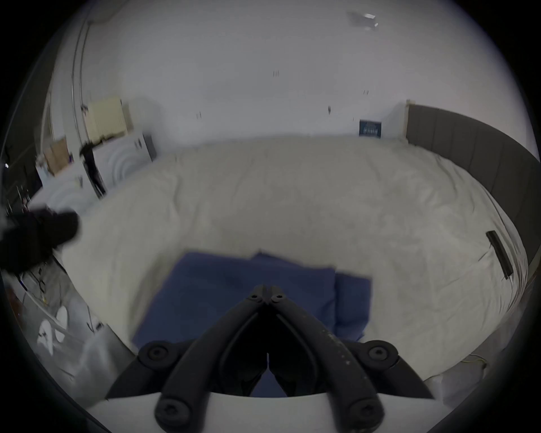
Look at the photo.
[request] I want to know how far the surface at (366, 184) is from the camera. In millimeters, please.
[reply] 354 mm
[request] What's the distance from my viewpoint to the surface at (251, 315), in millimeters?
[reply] 72 mm
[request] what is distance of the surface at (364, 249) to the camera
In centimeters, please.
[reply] 21.5 cm
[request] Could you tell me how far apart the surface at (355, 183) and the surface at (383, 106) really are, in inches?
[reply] 38.8 in
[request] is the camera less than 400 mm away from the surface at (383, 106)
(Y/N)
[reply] N
